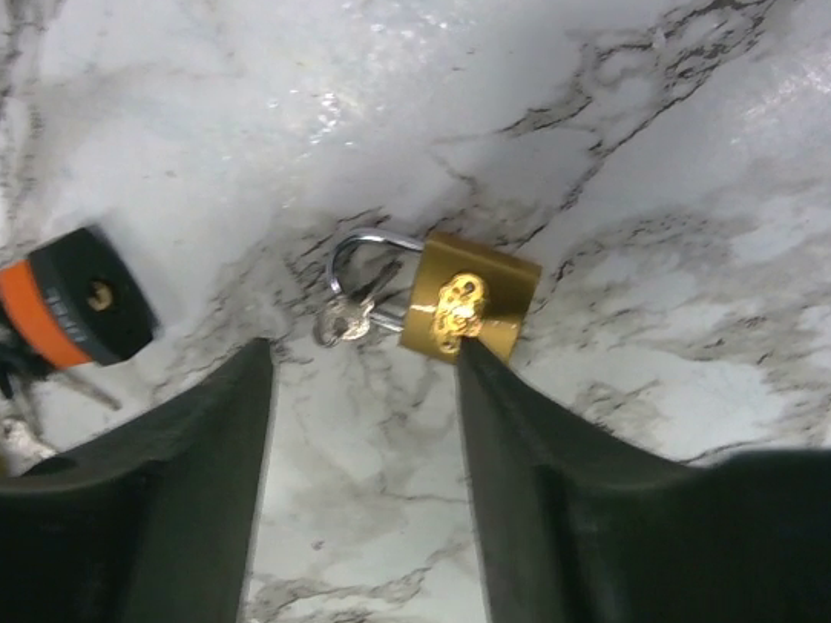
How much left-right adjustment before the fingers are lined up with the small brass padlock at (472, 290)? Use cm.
2.8cm right
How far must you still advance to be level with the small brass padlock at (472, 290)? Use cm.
1.6cm
